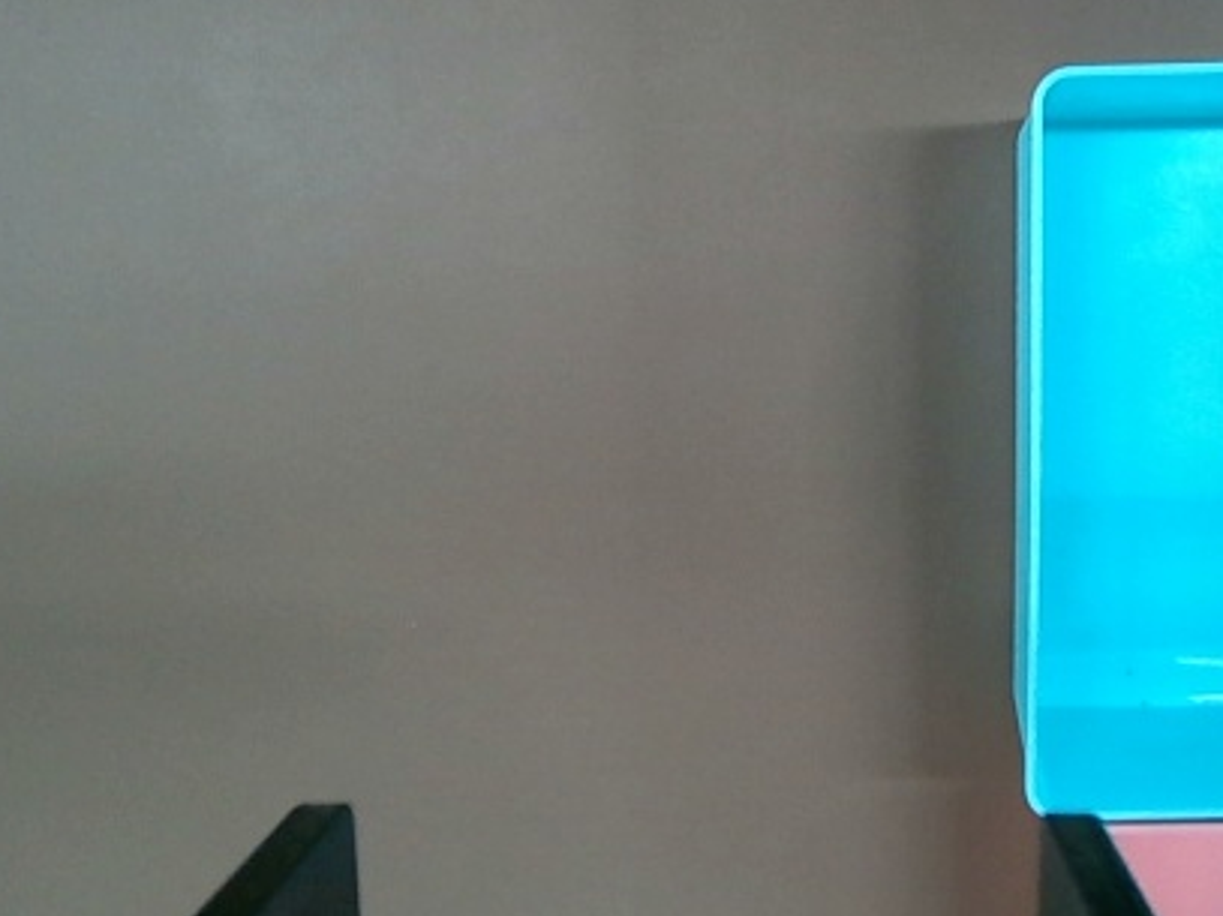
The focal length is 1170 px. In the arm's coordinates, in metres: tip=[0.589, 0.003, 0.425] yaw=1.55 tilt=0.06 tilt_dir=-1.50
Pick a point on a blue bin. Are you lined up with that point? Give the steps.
Blue bin: pixel (1032, 442)
Where the gripper would land: (804, 432)
Offset right in the picture ≈ 0.098 m
Offset up in the picture ≈ 0.008 m
Picture right, in the arm's axes = (cos(yaw), sin(yaw)) = (cos(1.55), sin(1.55)) = (0.021, 1.000)
Picture up, in the arm's axes = (-sin(yaw), cos(yaw)) = (-1.000, 0.021)
Move = offset right × picture right + offset up × picture up = 0.098 × (0.021, 1.000) + 0.008 × (-1.000, 0.021) = (-0.006, 0.098) m
Goal = tip + move = (0.589, 0.003) + (-0.006, 0.098) = (0.583, 0.101) m
Distance to move = √((-0.006)² + 0.098²) = 0.098 m
Lined up (within 0.02 m)? 0.098 ≥ 0.02, so no
